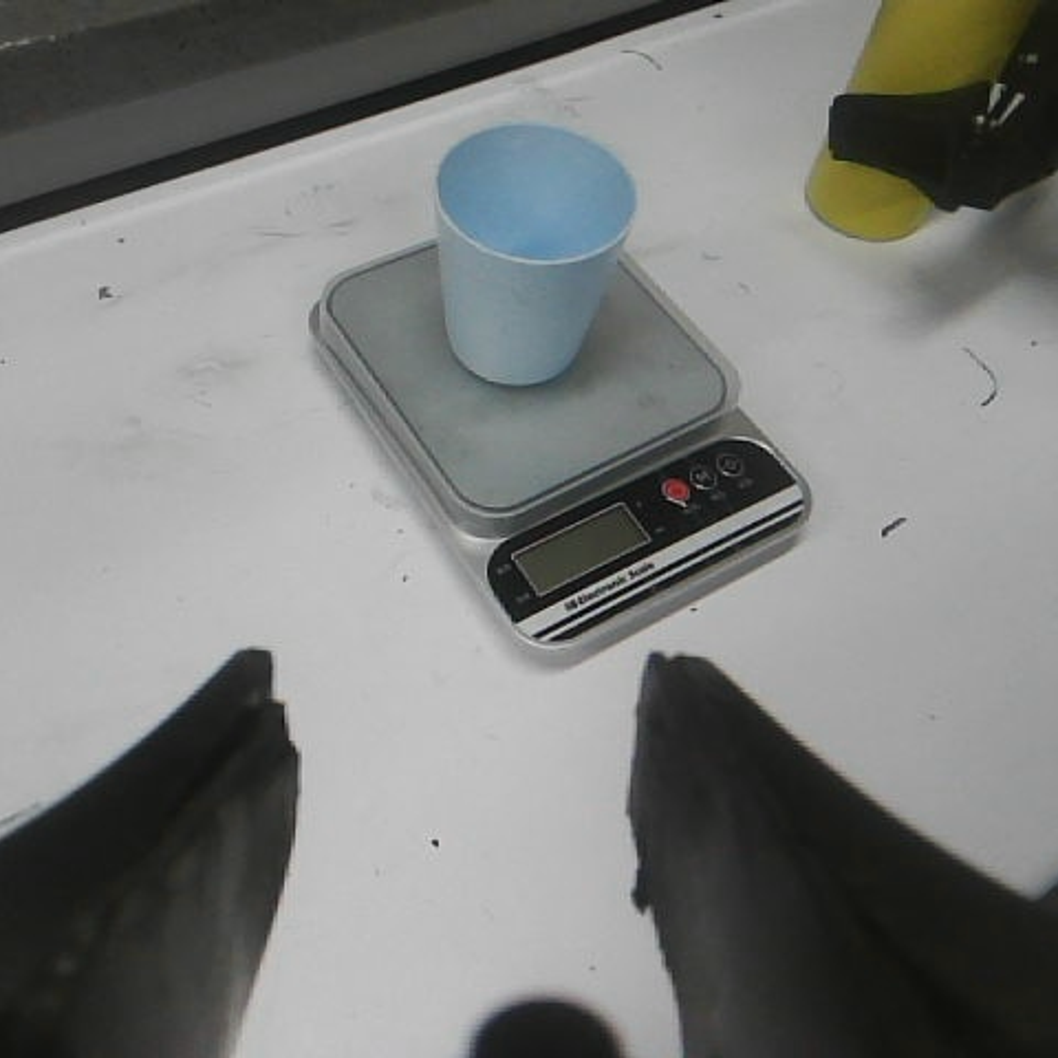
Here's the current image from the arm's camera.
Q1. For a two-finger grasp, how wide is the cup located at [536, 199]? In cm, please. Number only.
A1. 6.4

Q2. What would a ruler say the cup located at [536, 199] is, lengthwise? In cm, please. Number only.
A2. 9.9

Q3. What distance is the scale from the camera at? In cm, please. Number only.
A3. 43.6

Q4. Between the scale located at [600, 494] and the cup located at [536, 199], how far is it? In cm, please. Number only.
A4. 12.1

